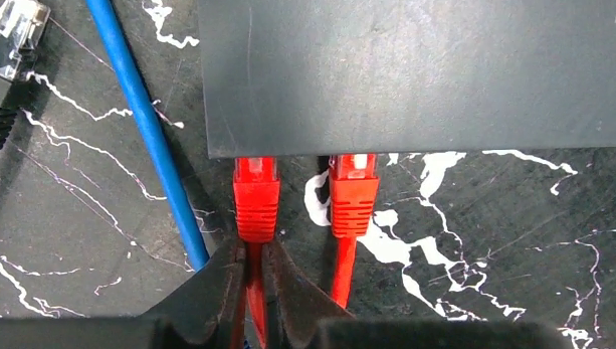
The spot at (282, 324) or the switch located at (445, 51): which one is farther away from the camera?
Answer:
the switch located at (445, 51)
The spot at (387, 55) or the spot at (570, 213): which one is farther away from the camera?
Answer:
the spot at (570, 213)
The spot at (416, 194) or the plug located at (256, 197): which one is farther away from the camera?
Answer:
the spot at (416, 194)
